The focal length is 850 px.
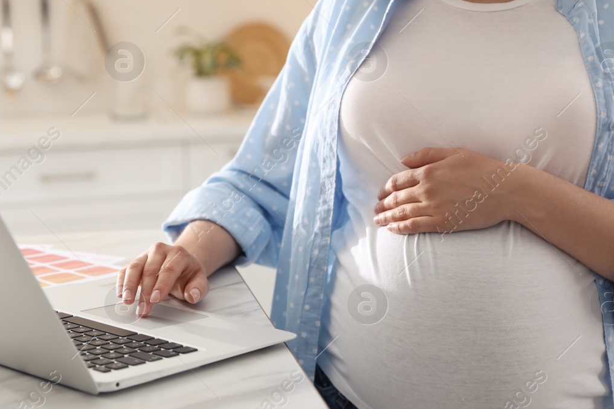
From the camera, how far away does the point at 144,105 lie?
113 inches

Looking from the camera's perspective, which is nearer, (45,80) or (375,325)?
(375,325)

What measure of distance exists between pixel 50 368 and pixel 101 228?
1.91 metres

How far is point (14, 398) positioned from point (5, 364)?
0.25 ft

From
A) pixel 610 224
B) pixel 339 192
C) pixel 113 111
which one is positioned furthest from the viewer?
pixel 113 111

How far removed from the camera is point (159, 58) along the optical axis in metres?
3.06

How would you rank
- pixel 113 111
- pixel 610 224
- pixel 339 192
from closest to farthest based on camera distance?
pixel 610 224 < pixel 339 192 < pixel 113 111

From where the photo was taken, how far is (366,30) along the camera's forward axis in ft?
3.72

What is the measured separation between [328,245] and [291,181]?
154mm

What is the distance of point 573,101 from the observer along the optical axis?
997 millimetres

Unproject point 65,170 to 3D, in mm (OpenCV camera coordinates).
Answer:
(-729, -104, 2539)

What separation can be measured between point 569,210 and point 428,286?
17cm

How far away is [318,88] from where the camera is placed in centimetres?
117

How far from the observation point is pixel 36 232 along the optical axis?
8.17 ft

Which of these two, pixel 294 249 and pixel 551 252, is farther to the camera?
pixel 294 249

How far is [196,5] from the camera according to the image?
10.1 ft

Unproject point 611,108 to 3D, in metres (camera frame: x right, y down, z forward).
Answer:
(0.35, -0.11, 1.00)

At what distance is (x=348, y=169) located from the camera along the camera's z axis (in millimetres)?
1107

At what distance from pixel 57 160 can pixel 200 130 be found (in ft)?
1.47

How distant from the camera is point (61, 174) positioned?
2.53m

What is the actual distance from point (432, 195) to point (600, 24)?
301 millimetres

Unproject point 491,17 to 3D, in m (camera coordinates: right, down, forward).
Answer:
(0.23, -0.23, 1.07)

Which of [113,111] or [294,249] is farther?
[113,111]
